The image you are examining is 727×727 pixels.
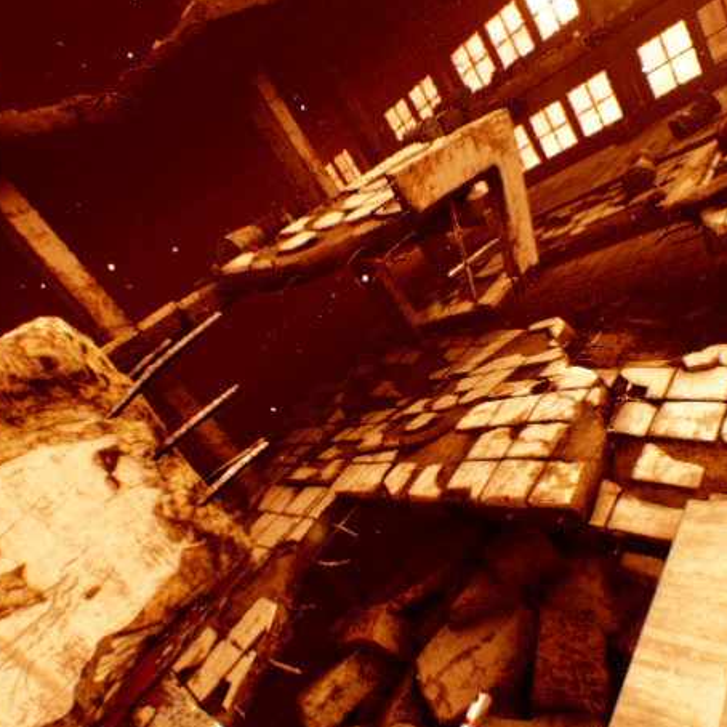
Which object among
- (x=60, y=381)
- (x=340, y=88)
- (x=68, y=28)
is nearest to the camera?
(x=60, y=381)

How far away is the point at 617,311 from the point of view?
11021 mm

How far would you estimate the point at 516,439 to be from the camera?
17.3 feet

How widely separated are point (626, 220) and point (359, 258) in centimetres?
660

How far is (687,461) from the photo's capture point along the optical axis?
4.19 metres

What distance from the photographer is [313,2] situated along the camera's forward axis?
888 centimetres

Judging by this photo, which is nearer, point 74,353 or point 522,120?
point 74,353

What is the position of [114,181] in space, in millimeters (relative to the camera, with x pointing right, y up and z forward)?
(-4810, 3479, 10542)

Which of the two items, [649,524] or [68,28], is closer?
[649,524]

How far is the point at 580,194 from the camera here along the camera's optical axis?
41.9ft

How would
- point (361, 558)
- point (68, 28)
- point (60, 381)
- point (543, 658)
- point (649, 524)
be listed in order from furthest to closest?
point (68, 28), point (361, 558), point (543, 658), point (649, 524), point (60, 381)

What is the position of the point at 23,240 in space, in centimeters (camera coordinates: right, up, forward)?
(-461, 163, 737)

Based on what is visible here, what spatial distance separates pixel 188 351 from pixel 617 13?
44.3 feet

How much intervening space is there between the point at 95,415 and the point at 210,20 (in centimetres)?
799

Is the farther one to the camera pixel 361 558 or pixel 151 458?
pixel 361 558

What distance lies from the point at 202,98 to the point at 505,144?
6.40 metres

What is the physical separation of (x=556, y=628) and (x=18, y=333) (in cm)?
560

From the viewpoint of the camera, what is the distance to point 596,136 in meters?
16.2

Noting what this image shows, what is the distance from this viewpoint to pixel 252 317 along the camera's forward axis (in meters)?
17.7

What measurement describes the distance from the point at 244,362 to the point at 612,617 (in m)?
13.9

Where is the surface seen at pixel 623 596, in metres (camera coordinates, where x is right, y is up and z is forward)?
(3.09, -2.77, 5.72)

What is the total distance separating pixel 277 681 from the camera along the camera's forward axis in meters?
8.73

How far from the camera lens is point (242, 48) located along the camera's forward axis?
8895mm
